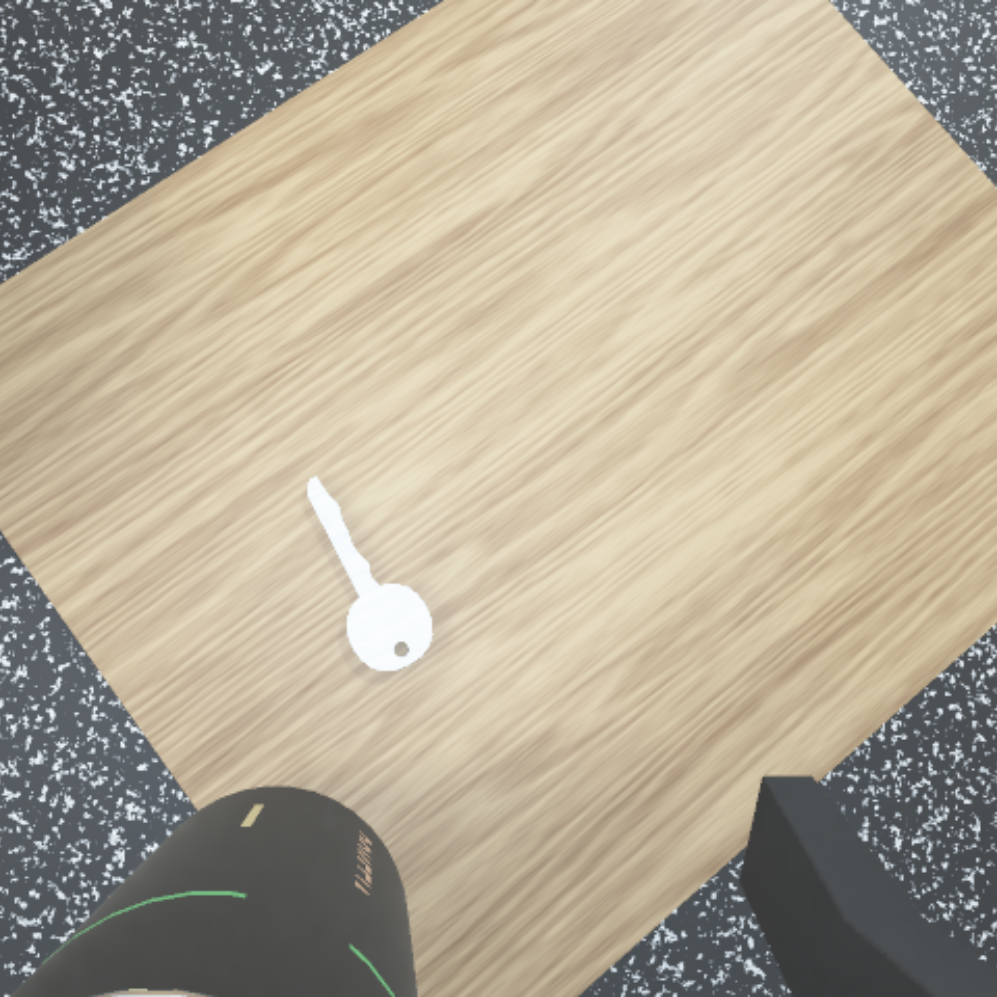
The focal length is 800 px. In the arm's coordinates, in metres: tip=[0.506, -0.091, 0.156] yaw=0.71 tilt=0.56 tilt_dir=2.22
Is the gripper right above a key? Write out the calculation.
Key: at (374, 603)
Where the gripper would land: (352, 733)
Error right in the image ~ 0.005 m
Error up in the image ~ 0.033 m
Image right, in the arm's axes = (cos(yaw), sin(yaw)) = (cos(0.71), sin(0.71)) = (0.758, 0.652)
Image up, in the arm's axes = (-sin(yaw), cos(yaw)) = (-0.652, 0.758)
Move = error right * image right + error up * image up = 0.005 * (0.758, 0.652) + 0.033 * (-0.652, 0.758) = (-0.018, 0.028) m
New position = tip + move = (0.506, -0.091) + (-0.018, 0.028) = (0.488, -0.063) m
Distance to move = sqrt((-0.018)**2 + 0.028**2) = 0.033 m
Lined up (within 0.02 m)? 0.033 >= 0.02, so no
